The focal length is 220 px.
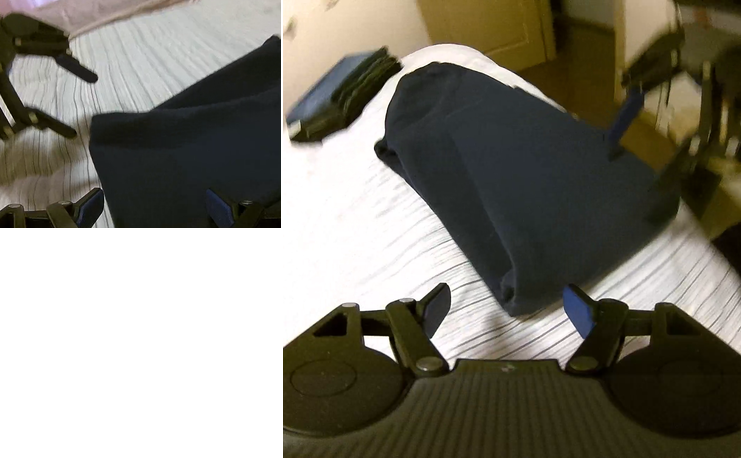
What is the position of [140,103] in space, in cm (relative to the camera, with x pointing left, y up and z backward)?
(0.0, 1.4, -32.4)

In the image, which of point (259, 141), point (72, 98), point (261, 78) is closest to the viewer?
point (259, 141)

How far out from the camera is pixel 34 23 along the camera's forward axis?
8.82 inches

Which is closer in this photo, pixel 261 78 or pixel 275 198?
pixel 275 198

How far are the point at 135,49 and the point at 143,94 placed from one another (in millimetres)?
155

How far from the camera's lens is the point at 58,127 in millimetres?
219

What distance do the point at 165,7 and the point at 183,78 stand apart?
0.34 meters

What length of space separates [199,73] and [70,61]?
194mm

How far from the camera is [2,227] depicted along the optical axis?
6.4cm

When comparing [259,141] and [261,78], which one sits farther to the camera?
[261,78]

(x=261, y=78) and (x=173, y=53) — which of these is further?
(x=173, y=53)

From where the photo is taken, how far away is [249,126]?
21.6cm

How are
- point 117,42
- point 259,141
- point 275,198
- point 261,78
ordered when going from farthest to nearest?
point 117,42, point 261,78, point 259,141, point 275,198

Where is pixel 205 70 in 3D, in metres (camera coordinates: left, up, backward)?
(-0.101, 0.070, -0.346)

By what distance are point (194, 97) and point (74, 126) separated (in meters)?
0.18

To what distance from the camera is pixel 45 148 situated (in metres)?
0.31

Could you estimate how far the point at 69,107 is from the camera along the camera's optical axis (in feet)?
1.18

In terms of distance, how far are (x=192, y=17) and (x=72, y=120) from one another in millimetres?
377

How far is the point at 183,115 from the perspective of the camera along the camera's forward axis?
0.776 feet

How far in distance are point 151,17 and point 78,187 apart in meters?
0.47

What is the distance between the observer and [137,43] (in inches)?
18.28

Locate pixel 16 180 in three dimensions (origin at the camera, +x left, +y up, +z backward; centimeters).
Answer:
(17.6, -8.9, -27.8)

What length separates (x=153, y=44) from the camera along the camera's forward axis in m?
0.45
